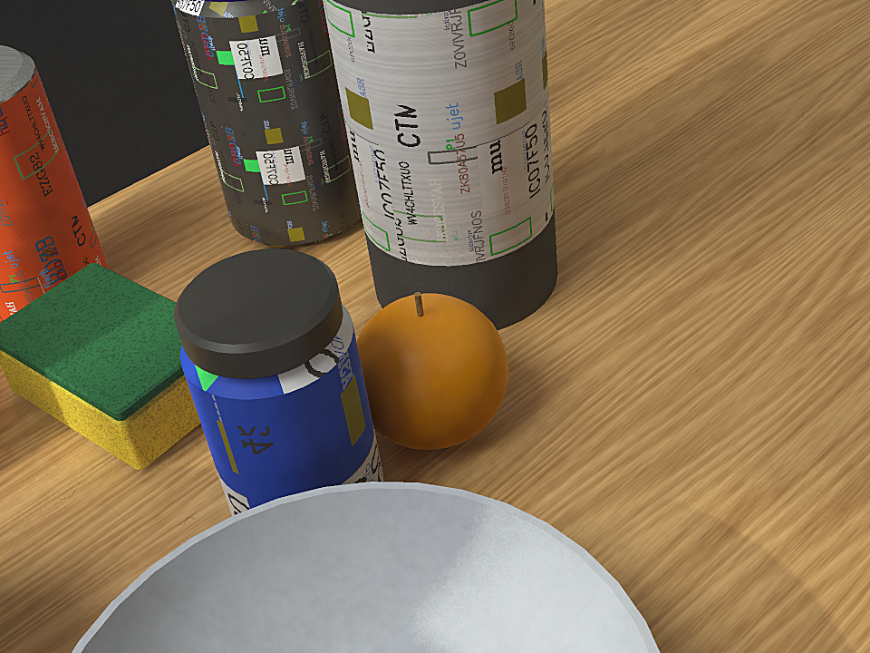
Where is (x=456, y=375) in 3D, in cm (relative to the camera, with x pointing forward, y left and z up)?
(42.5, -0.8, -1.8)

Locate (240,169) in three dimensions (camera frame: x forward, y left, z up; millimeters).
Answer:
(551, 94, 76)

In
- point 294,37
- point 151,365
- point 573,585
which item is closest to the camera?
point 573,585

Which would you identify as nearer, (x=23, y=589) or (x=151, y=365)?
(x=23, y=589)

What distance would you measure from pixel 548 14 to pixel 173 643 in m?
0.524

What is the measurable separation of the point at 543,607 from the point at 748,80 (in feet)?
1.332

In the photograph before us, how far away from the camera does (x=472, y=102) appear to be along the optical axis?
44.1cm

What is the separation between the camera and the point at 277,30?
19.81 inches

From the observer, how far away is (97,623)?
354mm

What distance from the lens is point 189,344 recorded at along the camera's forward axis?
371 mm

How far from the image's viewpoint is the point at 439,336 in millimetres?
428

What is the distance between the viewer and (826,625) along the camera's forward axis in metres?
0.380

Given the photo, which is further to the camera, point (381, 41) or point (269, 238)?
point (269, 238)

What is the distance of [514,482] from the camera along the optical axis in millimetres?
443

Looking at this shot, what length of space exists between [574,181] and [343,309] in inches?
9.36

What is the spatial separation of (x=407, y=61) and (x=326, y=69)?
0.109 metres

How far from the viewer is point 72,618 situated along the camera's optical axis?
0.416 meters
